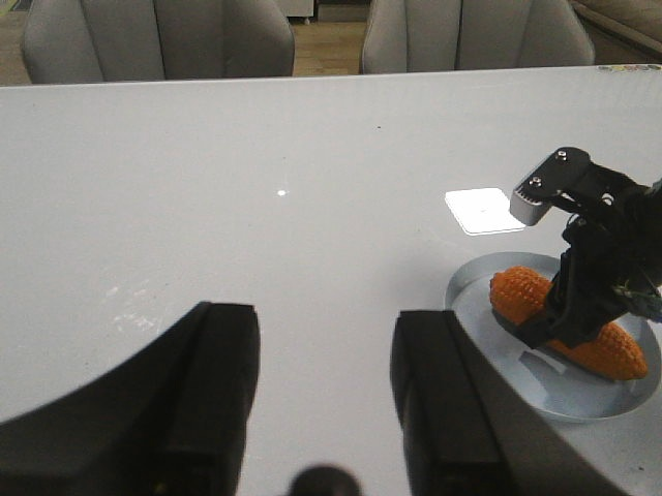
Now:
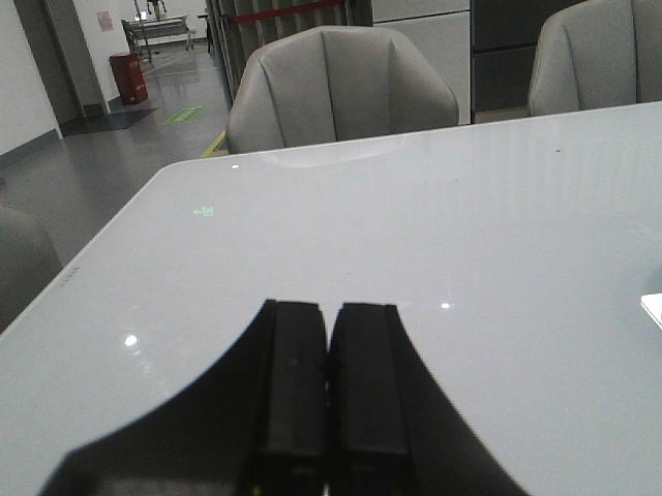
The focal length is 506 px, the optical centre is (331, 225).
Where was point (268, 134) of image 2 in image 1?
[78, 49]
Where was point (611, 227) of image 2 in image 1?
[411, 229]
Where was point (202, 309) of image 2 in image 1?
[4, 325]
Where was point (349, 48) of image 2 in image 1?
out of view
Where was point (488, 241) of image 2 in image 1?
[308, 239]
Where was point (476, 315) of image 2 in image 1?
[289, 332]
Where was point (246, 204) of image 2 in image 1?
[53, 166]
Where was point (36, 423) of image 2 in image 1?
out of view
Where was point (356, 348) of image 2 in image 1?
on the gripper
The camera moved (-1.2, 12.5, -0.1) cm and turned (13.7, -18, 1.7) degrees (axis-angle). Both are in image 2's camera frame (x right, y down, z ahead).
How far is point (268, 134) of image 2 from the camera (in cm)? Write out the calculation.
Same point in image 1: (78, 49)
Lens distortion: small
Corrected for the turn = (78, 49) rotated by (-13.7, 18, -1.7) degrees = (260, 192)
Shift in y = 192 − 134 = 58 px
Pixels from centre = 192 − 225 = -33 px
Depth = (focal length × move down − pixels from centre × move ahead) / shift = (506 × 12.5 − (-33) × (-0.1)) / 58 = (6325 − 3.3) / 58 = 6321.7 / 58 = 109.0 cm
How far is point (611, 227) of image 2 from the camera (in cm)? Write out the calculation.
Same point in image 1: (411, 229)
Lens distortion: small
Corrected for the turn = (411, 229) rotated by (-13.7, 18, -1.7) degrees = (597, 356)
Shift in y = 356 − 227 = 129 px
Pixels from centre = 356 − 225 = 131 px
Depth = (focal length × move down − pixels from centre × move ahead) / shift = (506 × 12.5 − 131 × (-0.1)) / 129 = (6325 − (-13.1)) / 129 = 6338.1 / 129 = 49.1 cm
